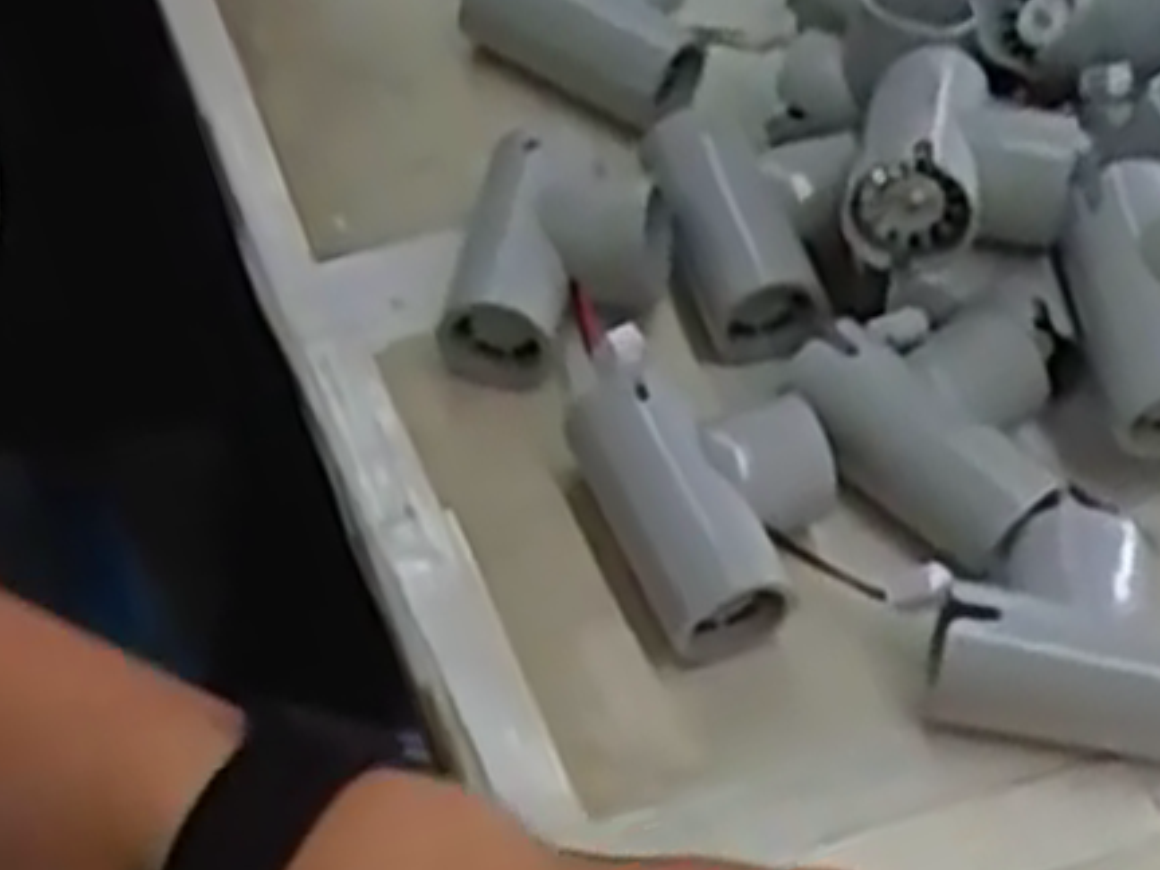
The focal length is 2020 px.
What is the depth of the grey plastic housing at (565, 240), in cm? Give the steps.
Edge pixels: (526, 129), (526, 388)
Physical span ≈ 7.4 cm
Span in pixels = 388 - 129 = 259 px
Depth = focal length * physical span / span in pixels = 2020 * 7.4 / 259 = 57.7 cm
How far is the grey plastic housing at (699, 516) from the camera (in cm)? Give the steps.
Edge pixels: (682, 397), (682, 663)
Physical span ≈ 6.9 cm
Span in pixels = 663 - 397 = 266 px
Depth = focal length * physical span / span in pixels = 2020 * 6.9 / 266 = 52.4 cm
